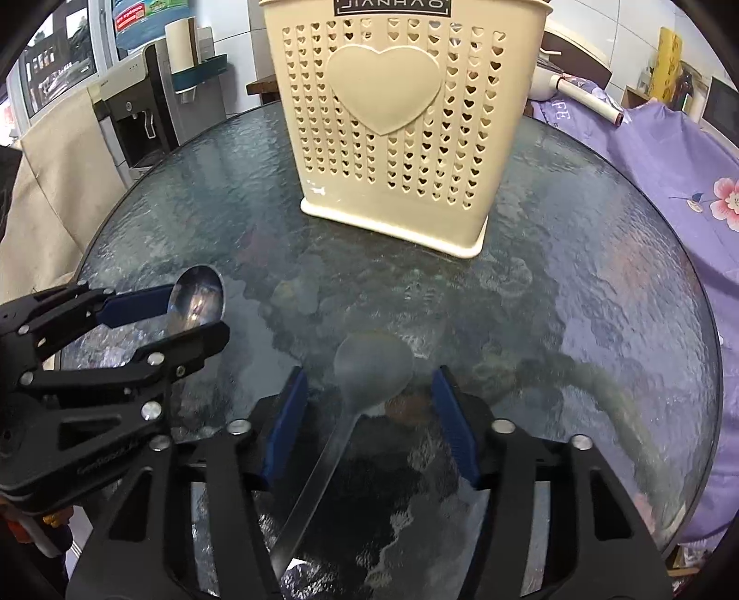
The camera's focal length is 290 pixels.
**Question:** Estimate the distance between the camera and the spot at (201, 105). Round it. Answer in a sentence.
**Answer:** Looking through the camera, the spot at (201, 105) is about 64cm away.

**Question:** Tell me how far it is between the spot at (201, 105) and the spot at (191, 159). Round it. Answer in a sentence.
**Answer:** The actual distance between the spot at (201, 105) and the spot at (191, 159) is close to 64cm.

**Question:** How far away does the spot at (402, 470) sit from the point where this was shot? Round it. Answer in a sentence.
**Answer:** In this image, the depth of the spot at (402, 470) is roughly 11cm.

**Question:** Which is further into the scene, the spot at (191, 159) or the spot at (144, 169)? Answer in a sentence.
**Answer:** Seen from the camera, of the spot at (191, 159) and the spot at (144, 169) the further one is the spot at (144, 169).

